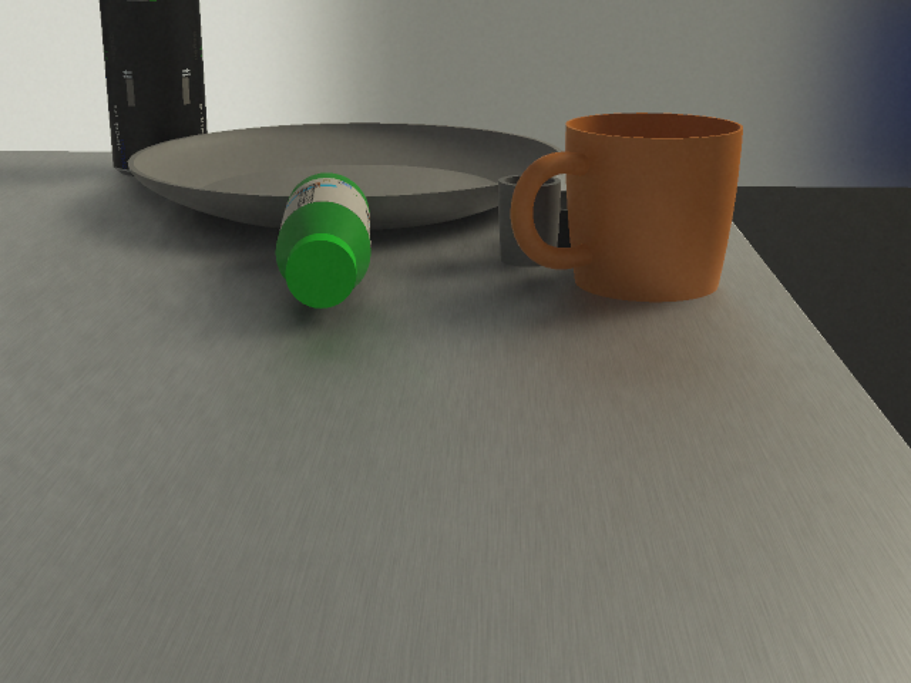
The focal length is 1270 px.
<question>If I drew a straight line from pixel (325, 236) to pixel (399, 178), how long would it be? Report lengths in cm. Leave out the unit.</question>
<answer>30</answer>
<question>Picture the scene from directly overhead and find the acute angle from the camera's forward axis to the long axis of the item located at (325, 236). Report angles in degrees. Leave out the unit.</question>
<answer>4</answer>
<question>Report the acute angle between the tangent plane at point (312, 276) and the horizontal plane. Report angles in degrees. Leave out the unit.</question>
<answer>90</answer>
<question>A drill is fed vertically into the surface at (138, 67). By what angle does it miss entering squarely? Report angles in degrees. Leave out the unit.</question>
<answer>90</answer>
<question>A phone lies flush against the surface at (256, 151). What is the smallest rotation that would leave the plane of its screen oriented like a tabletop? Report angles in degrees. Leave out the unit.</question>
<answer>32</answer>
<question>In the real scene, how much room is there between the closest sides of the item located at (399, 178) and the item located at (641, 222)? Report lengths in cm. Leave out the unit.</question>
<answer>8</answer>
